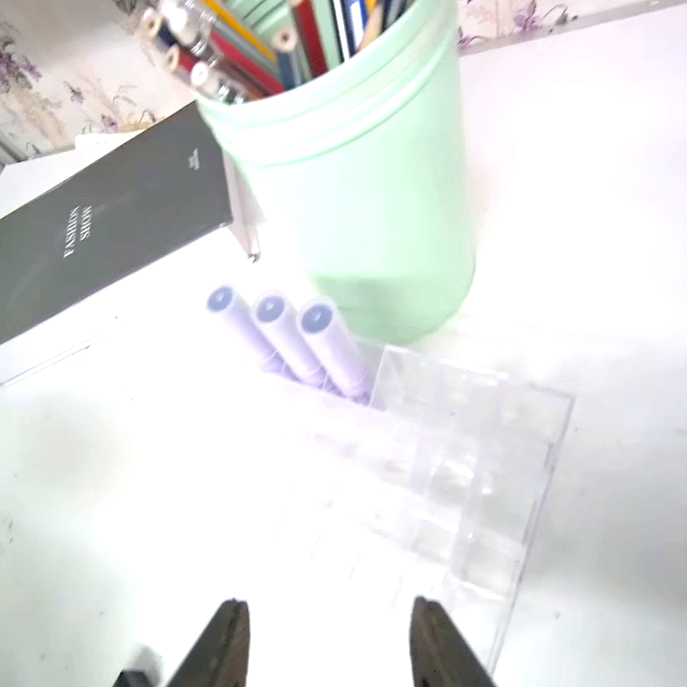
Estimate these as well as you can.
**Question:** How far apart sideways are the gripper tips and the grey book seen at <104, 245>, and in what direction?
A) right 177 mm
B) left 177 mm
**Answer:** B

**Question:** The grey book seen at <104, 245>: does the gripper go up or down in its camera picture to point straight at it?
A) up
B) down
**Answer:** A

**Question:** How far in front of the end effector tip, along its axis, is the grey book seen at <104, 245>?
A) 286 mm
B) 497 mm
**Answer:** A

